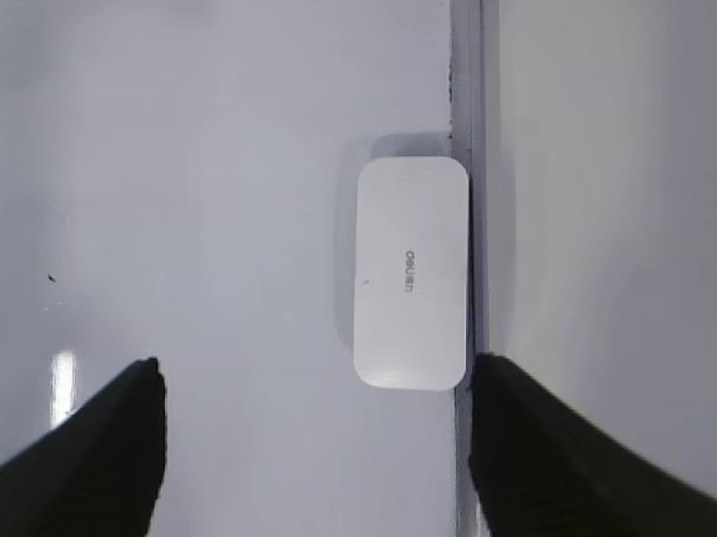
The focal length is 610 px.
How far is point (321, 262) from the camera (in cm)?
38.0
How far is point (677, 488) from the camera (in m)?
0.075
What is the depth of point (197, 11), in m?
0.406
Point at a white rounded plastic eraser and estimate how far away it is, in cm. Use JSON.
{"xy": [412, 201], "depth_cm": 34.1}
